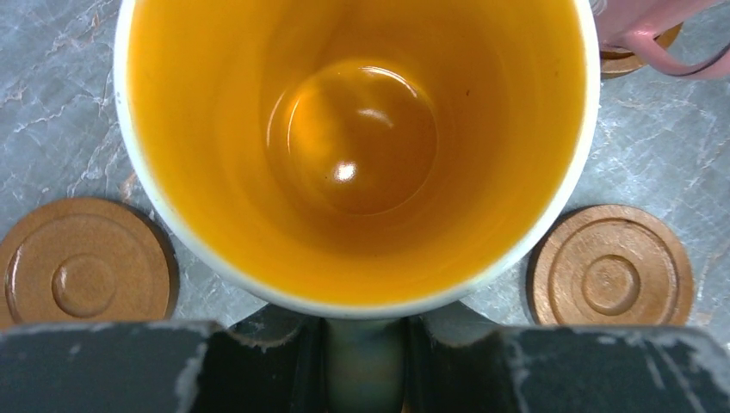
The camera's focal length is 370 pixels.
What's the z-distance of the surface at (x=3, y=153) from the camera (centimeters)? about 23.7 centimeters
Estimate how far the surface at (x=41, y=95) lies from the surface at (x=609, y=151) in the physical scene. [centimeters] about 38.0 centimeters
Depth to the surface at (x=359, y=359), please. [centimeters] about 9.4 centimeters
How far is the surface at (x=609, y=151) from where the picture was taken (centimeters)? about 25.5 centimeters
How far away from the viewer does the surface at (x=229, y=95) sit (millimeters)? about 103 millimeters
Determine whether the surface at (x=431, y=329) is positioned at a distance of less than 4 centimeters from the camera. nope
